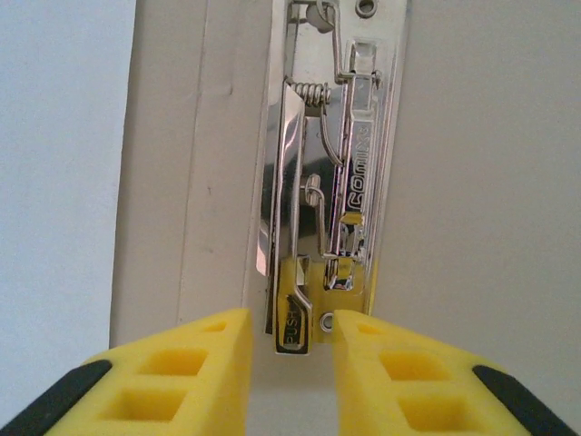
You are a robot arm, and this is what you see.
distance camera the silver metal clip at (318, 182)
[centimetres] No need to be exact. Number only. 10
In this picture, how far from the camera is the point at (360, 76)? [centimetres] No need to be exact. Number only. 10
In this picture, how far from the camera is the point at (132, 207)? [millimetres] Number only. 103
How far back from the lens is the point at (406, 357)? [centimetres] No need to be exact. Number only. 7
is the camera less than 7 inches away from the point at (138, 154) yes
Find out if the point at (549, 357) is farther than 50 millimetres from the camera yes
